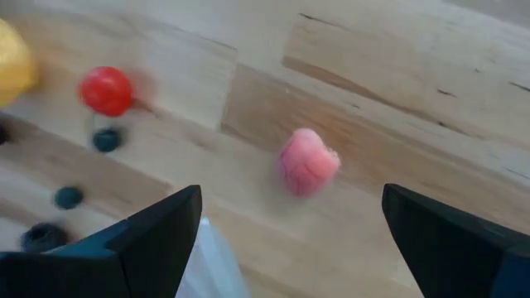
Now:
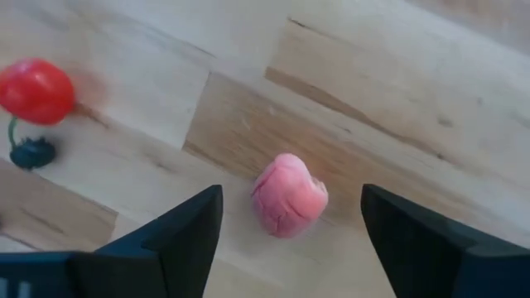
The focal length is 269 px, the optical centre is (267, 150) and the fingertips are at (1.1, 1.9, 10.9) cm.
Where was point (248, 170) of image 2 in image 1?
[272, 143]
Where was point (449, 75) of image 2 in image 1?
[445, 51]
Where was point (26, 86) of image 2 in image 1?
[100, 88]
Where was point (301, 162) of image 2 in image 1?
[316, 134]
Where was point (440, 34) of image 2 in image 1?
[435, 14]
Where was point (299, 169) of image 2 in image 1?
[314, 140]
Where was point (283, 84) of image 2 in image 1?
[298, 70]
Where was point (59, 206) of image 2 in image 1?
[126, 181]
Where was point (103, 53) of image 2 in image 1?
[150, 55]
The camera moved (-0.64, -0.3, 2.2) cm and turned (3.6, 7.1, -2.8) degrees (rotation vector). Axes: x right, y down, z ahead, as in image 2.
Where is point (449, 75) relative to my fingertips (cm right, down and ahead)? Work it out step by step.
In image 1: (445, 51)
Lens distortion: small
Without the rotation = (445, 51) rotated by (-3.6, -7.1, 2.8) degrees = (401, 83)
Disparity in x = 401 - 449 = -48 px
Pixels from centre = 401 - 267 = 134 px
Depth = (focal length · move right - pixels from centre · move ahead) / disparity = (269 · (-0.64) - 134 · 2.2) / (-48) = (-172.16 - 294.8) / (-48) = -466.96 / (-48) = 9.7 cm
Right of the camera = (x - centre x) · depth / focal length = (449 - 267) · 9.7 / 269 = 6.6 cm
Down from the camera = (y - centre y) · depth / focal length = (75 - 150) · 9.7 / 269 = -2.7 cm
Offset = (right, down, depth) - fingertips = (6.6, -2.7, 9.7) - (1.1, 1.9, 10.9) = (5.5, -4.6, -1.2) cm
If I closed now, would that point be between the fingertips? no
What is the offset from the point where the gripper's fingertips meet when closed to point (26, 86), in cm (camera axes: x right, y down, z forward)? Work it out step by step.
In image 1: (100, 88)
Lens distortion: small
Without the rotation = (100, 88) rotated by (-3.6, -7.1, 2.8) degrees = (56, 91)
Disparity in x = 56 - 26 = 30 px
Pixels from centre = 56 - 267 = -211 px
Depth = (focal length · move right - pixels from centre · move ahead) / disparity = (269 · (-0.64) - (-211) · 2.2) / 30 = (-172.16 - (-464.2)) / 30 = 292.04 / 30 = 9.7 cm
Right of the camera = (x - centre x) · depth / focal length = (26 - 267) · 9.7 / 269 = -8.7 cm
Down from the camera = (y - centre y) · depth / focal length = (86 - 150) · 9.7 / 269 = -2.3 cm
Offset = (right, down, depth) - fingertips = (-8.7, -2.3, 9.7) - (1.1, 1.9, 10.9) = (-9.8, -4.2, -1.2) cm
If I closed now, would that point be between the fingertips? no
